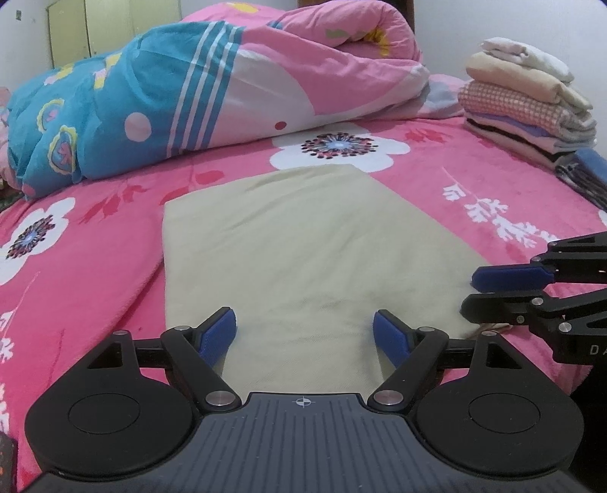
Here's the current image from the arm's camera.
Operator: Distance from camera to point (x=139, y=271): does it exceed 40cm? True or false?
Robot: false
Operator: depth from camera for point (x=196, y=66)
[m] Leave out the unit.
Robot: 0.374
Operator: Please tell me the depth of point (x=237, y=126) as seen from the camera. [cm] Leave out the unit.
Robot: 45.9
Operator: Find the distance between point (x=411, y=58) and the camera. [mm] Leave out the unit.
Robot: 590
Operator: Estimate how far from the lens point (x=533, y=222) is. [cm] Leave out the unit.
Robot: 25.8
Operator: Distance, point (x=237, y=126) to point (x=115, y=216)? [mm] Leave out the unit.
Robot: 256
